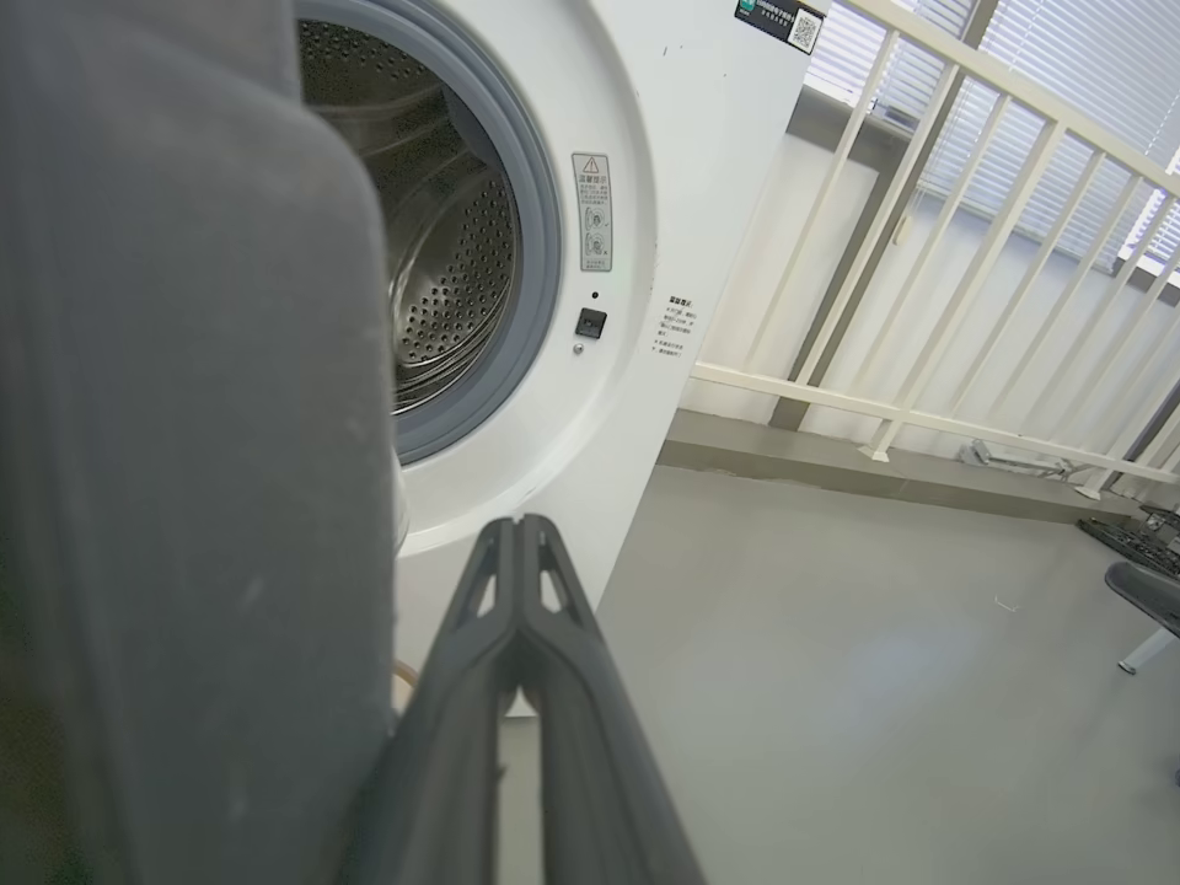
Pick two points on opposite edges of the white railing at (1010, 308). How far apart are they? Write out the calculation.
Real span: about 74.6 cm
Endpoints: (955, 433), (1094, 123)
Span in pixels = sqrt((1094 - 955)^2 + (433 - 123)^2) = 340 px
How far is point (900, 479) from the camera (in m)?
1.509
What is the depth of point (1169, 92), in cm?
129.0
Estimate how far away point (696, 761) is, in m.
0.678
